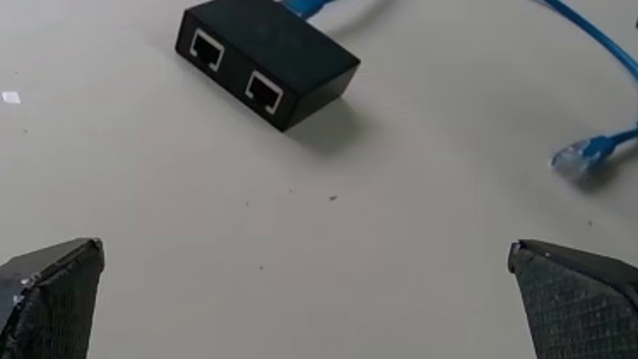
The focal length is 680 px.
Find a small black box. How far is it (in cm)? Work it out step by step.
Position in the image: (243, 38)
Edges: (197, 5), (329, 102)
Apparent size = √((329 − 197)² + (102 − 5)²) = 164 px
True size ≈ 6.2 cm
Distance from the camera = focal length × true size / apparent size = 680 × 6.2 / 164 = 25.7 cm
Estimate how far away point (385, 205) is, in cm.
23.9
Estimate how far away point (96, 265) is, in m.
0.101
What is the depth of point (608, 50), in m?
0.390
